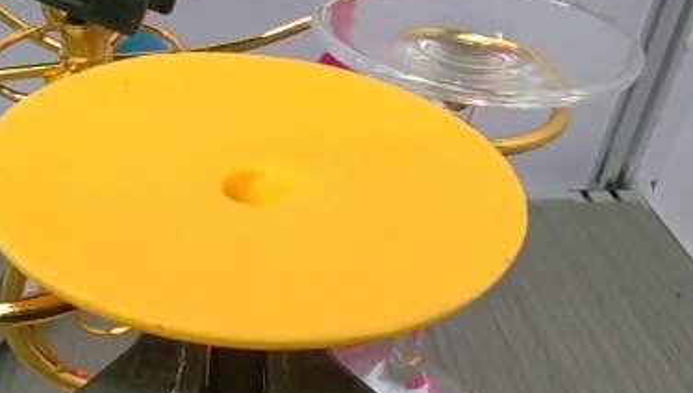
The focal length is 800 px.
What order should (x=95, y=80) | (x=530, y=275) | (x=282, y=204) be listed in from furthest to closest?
(x=530, y=275)
(x=95, y=80)
(x=282, y=204)

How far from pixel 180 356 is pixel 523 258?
614 millimetres

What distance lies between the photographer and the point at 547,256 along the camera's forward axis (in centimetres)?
69.7

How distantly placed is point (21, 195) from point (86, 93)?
0.097ft

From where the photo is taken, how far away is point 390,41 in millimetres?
189

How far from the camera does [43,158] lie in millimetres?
107

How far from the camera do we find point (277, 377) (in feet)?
0.319

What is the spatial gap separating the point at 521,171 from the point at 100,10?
677mm

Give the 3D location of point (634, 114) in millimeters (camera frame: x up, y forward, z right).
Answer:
(78, 796, 270)

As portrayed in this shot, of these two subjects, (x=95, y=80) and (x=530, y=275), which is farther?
(x=530, y=275)

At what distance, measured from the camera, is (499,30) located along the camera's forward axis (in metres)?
0.196

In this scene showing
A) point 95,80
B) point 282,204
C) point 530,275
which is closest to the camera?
point 282,204

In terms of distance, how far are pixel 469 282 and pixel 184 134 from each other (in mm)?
49

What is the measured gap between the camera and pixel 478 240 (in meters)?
0.102

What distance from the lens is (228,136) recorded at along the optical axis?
0.120m

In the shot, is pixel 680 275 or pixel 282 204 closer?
pixel 282 204

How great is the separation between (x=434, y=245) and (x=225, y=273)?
0.086ft

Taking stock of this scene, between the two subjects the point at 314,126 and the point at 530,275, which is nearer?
the point at 314,126

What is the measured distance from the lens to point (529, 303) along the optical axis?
646mm

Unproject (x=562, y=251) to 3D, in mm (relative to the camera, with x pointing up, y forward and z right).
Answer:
(-47, 706, 181)

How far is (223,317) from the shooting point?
0.083 meters

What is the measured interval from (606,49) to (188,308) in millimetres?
135

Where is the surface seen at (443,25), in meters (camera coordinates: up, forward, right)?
(0.041, 0.198, 0.023)
